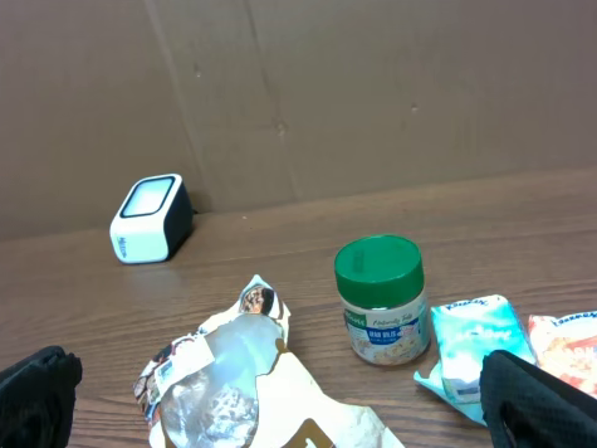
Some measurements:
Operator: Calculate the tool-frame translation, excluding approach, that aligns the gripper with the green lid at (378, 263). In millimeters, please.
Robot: The alignment correction needed for the green lid at (378, 263) in the gripper's frame is 67 mm right and 83 mm down.
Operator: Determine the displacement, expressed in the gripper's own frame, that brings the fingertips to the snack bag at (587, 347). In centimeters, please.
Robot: The hand-frame displacement from the fingertips to the snack bag at (587, 347) is 17.2 cm right, 9.2 cm down and 11.0 cm forward.
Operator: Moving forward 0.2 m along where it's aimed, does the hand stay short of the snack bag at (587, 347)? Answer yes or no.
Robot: No
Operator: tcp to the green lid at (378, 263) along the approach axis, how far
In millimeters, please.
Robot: Roughly 189 mm ahead of the tips.
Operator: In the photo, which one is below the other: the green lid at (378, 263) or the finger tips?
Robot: In the photo, the finger tips are below the green lid at (378, 263).
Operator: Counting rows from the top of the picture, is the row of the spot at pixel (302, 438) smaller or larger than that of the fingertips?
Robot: The row number is larger for the spot at pixel (302, 438).
